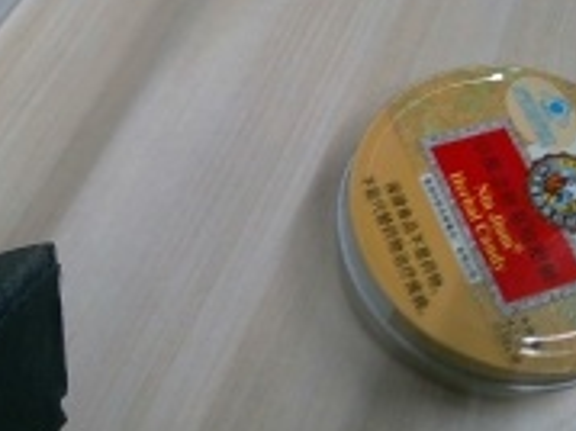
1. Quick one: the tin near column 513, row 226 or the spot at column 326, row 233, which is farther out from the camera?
spot at column 326, row 233
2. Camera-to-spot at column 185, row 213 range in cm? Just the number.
16.3
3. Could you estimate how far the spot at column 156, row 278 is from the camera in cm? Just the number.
15.5
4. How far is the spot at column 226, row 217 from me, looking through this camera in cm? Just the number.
16.3
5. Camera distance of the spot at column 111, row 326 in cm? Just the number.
15.0
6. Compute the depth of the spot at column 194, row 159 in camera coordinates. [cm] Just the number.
17.0
